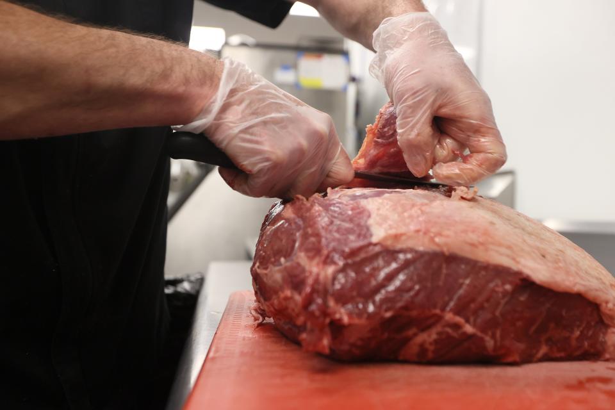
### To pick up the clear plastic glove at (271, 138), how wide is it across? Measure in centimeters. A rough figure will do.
approximately 11 centimeters

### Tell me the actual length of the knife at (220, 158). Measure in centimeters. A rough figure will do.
approximately 27 centimeters

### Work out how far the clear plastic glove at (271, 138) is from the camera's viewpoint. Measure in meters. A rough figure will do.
approximately 0.69 meters

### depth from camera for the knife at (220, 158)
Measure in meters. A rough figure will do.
approximately 0.70 meters

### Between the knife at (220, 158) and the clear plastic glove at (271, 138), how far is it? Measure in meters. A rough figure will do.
approximately 0.06 meters

